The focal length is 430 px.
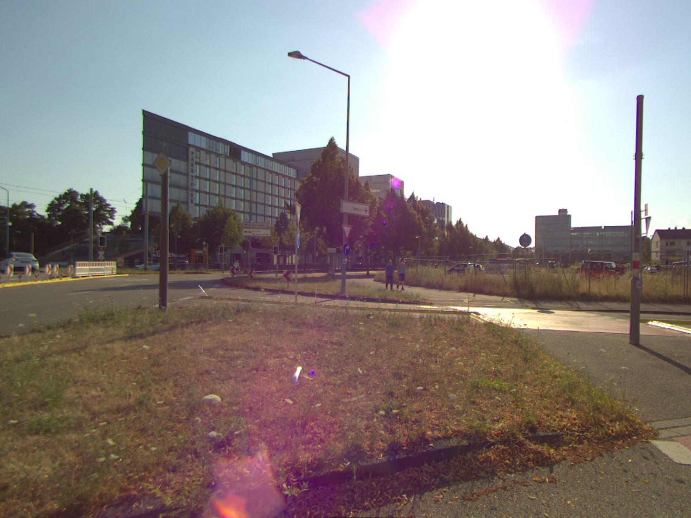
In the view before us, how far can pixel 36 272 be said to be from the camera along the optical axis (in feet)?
74.0

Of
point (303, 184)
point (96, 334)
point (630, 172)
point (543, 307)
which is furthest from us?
point (303, 184)

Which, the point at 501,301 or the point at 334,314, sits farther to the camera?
the point at 501,301

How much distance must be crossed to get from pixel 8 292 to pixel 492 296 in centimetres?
1710

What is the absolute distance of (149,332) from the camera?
700 cm

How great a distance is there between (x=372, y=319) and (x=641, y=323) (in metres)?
6.76

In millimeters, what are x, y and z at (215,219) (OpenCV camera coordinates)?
(-24336, -7218, 80930)

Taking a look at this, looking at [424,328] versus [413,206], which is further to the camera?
[413,206]

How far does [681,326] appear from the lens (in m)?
9.59

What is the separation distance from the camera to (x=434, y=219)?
2933 inches

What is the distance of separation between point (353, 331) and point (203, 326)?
268 centimetres

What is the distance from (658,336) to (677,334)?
2.07 ft

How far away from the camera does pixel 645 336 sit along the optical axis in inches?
318

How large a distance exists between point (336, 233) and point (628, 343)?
37944 mm

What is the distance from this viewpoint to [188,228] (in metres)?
72.5

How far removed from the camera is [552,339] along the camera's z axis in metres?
7.77

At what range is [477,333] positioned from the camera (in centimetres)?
765

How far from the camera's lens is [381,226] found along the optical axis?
57.1 m

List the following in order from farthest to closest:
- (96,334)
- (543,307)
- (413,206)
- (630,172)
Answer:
(413,206) → (543,307) → (630,172) → (96,334)

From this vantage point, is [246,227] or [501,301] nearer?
[501,301]

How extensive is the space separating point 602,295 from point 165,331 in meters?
16.7

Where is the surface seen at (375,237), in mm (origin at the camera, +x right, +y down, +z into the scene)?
(4072, -2801, 56729)

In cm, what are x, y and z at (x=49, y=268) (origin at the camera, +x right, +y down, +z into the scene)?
(-1662, 51, 2455)
